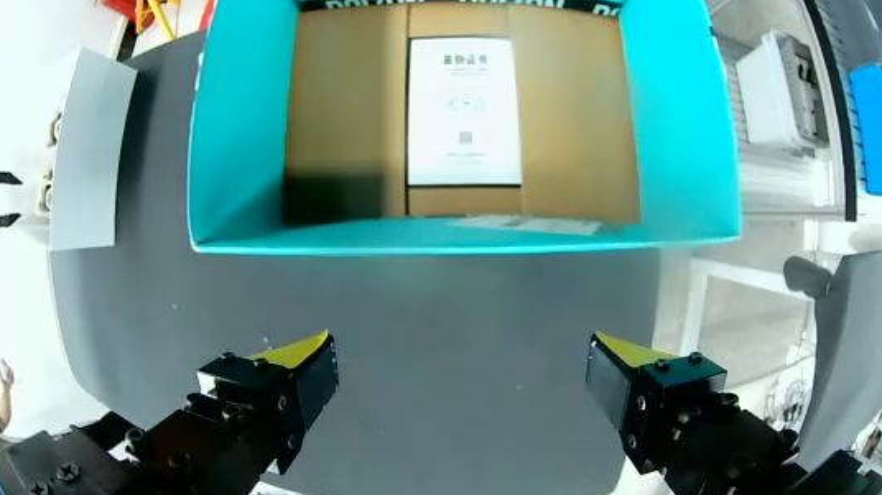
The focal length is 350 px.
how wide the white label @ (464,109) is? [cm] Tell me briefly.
About 12 cm, judging by the image.
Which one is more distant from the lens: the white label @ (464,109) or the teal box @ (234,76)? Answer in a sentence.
It's the white label.
